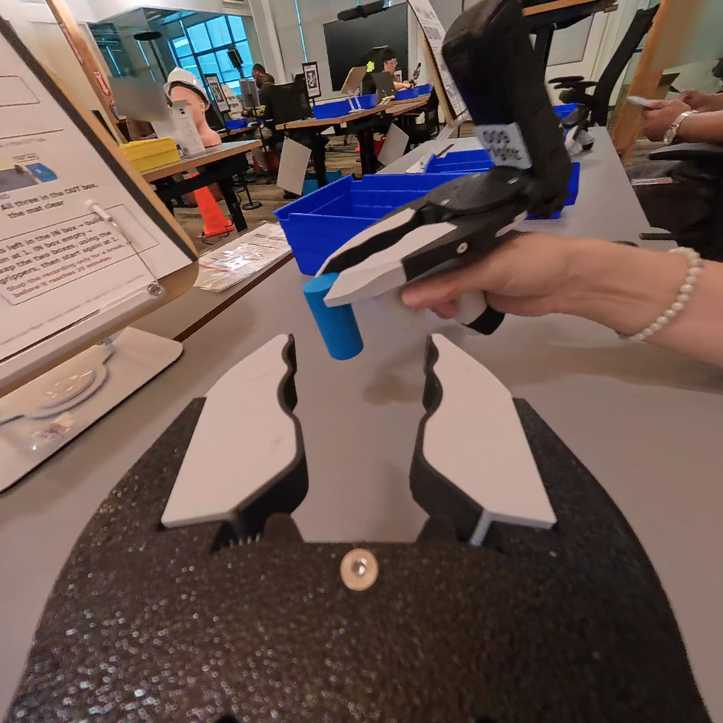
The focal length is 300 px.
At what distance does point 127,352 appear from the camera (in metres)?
0.403

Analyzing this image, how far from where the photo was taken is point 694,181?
31.24 inches

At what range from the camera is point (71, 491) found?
261 mm

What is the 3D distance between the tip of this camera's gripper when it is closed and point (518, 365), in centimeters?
22.2

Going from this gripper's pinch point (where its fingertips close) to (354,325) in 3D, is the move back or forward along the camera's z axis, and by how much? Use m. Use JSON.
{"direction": "forward", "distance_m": 0.082}

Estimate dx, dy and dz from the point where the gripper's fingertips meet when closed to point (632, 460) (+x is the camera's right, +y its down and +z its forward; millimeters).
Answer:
(196, 82, 76)

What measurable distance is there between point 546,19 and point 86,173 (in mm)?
2868

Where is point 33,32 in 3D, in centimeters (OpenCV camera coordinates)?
(-480.0, -482.2, 444.2)

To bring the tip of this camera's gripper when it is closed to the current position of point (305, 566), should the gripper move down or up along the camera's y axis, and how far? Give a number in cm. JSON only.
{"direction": "down", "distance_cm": 4.4}

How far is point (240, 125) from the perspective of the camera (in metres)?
4.408

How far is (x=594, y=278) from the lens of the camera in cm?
21.2

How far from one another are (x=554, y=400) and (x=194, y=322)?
0.462 meters

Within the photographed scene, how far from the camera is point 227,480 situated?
2.63 inches

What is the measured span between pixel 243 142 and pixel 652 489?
243.9cm

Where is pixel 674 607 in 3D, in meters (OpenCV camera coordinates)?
(0.165, 0.129, 0.160)

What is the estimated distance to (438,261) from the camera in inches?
7.20

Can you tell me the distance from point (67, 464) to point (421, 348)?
0.362m

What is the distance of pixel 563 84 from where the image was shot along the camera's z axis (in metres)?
2.220

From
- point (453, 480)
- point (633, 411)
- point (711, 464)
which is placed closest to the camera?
point (453, 480)

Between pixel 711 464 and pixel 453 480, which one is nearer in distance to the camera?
pixel 453 480

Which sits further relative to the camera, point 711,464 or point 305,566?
point 711,464

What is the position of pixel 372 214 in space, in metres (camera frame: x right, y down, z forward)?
(0.022, -0.285, 0.589)

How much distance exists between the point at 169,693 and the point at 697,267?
317mm

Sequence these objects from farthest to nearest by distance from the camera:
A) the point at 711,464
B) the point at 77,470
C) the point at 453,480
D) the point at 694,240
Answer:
the point at 694,240 > the point at 77,470 > the point at 711,464 > the point at 453,480

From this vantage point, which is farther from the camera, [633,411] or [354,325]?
[633,411]

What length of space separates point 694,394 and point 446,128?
110.7cm

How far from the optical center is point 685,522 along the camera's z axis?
0.613 ft
